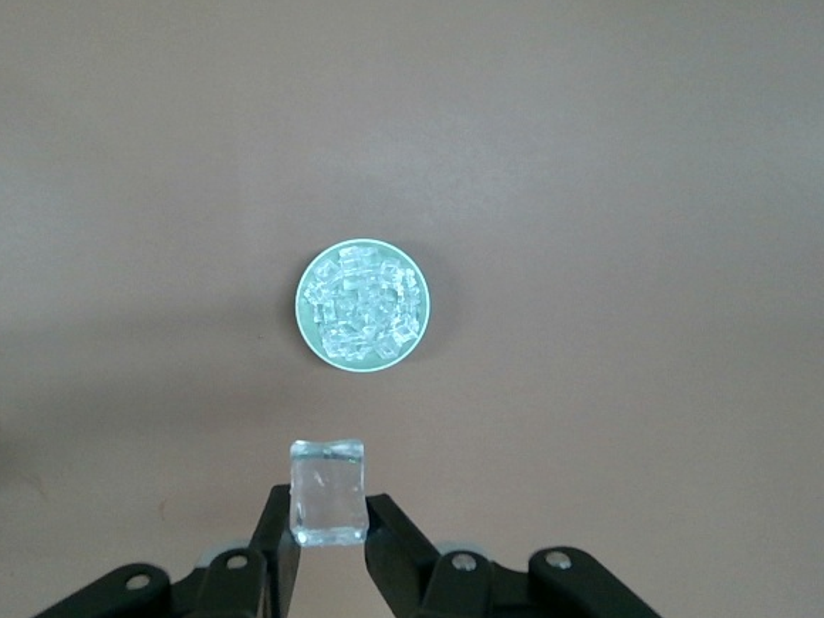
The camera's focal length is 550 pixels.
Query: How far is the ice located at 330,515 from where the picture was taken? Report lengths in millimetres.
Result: 141 mm
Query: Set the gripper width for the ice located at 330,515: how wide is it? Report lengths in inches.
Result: 0.7 in
